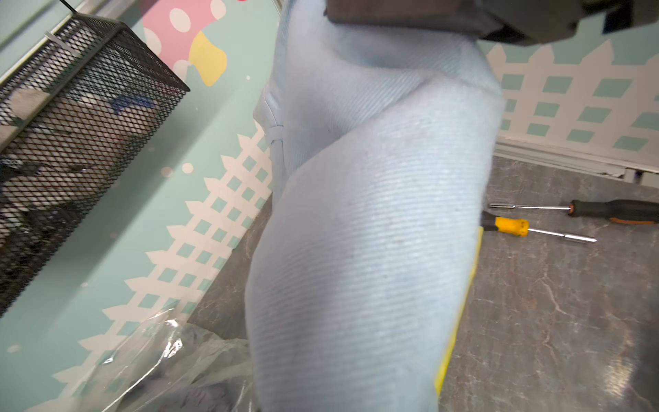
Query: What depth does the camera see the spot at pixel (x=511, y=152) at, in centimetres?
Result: About 45.0 centimetres
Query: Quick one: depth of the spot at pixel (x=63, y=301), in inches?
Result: About 15.7 inches
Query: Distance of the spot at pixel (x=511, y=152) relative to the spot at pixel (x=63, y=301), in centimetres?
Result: About 85.5 centimetres
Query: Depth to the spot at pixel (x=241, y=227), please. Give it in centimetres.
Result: About 62.7 centimetres
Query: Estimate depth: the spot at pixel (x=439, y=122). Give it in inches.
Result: About 2.4 inches
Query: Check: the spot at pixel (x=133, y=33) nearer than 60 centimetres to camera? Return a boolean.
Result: True
